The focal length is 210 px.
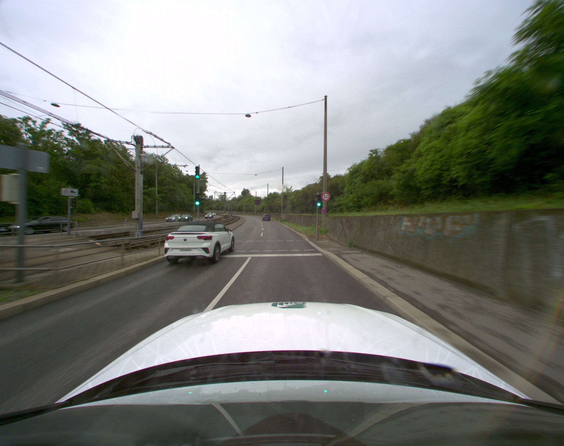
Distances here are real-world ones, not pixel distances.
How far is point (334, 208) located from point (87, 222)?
29.9 m

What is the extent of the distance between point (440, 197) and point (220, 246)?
854cm

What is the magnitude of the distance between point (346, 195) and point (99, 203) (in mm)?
35535

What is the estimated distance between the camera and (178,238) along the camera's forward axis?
638 cm

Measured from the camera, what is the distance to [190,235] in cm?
651

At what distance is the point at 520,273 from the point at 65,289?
861cm

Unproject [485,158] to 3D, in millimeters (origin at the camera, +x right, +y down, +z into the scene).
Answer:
(4816, -1511, 5093)

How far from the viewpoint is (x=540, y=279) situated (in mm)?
3195

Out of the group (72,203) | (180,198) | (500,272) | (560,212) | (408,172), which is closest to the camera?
(560,212)

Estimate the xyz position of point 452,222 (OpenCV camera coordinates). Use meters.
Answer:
(3.91, 0.01, 4.95)

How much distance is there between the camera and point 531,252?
11.0 feet

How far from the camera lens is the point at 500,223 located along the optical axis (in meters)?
3.87

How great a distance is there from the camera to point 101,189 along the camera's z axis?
29.7 m

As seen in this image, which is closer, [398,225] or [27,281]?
[27,281]

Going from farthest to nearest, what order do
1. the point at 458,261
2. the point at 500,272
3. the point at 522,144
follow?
the point at 522,144 > the point at 458,261 > the point at 500,272

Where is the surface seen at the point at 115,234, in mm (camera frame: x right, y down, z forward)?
(-13171, 983, 16287)

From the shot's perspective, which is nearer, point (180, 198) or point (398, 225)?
point (398, 225)

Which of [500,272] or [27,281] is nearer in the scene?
[500,272]

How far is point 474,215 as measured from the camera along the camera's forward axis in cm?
441

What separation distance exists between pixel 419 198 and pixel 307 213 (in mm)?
17281

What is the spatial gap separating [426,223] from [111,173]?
140ft

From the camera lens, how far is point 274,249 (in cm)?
1094

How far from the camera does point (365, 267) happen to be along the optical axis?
623 centimetres
